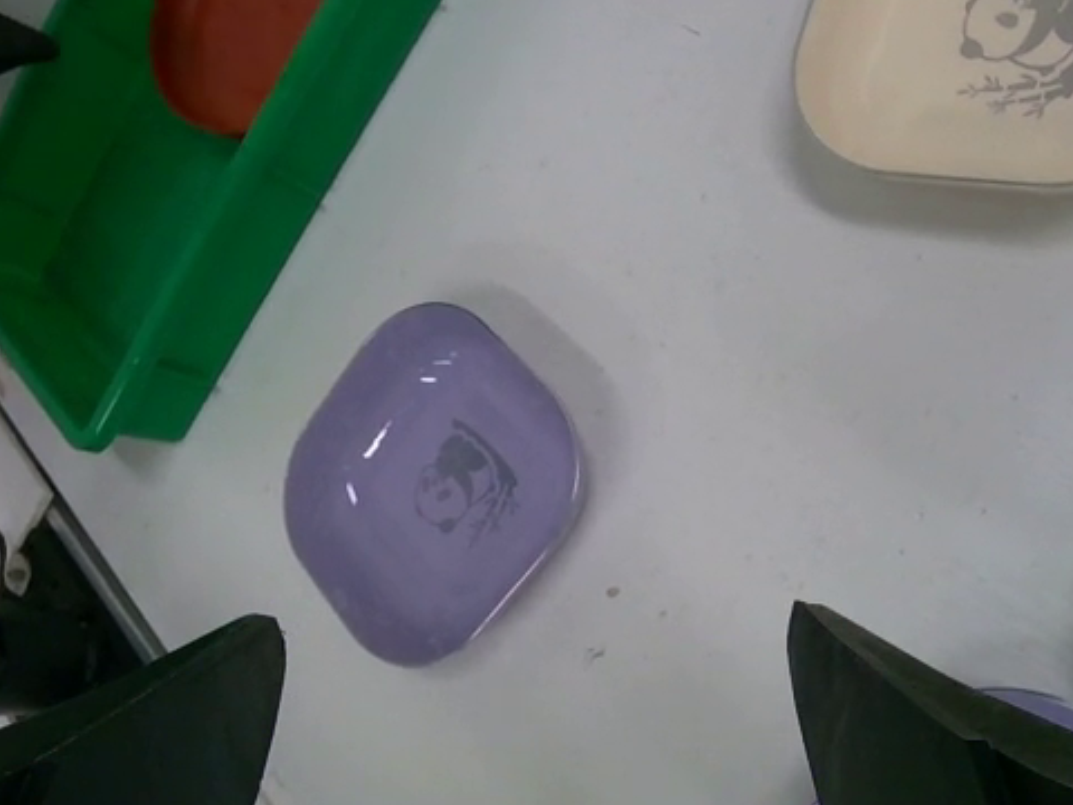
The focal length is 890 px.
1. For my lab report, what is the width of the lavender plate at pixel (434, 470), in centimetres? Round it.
14 centimetres
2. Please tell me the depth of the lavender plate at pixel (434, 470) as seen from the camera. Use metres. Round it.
0.43 metres
